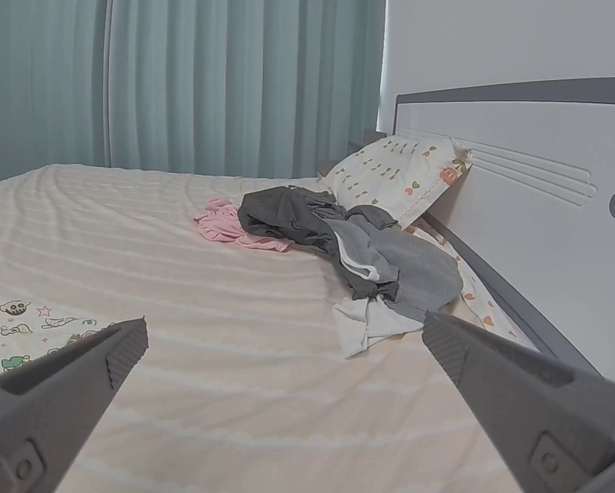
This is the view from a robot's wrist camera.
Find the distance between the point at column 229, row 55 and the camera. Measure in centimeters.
140.1cm.

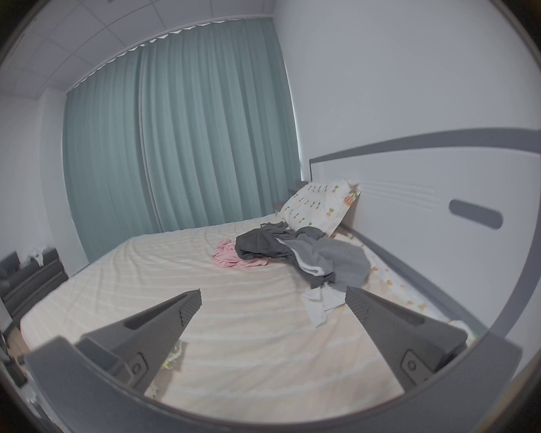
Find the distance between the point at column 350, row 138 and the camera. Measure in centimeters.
69.7cm.

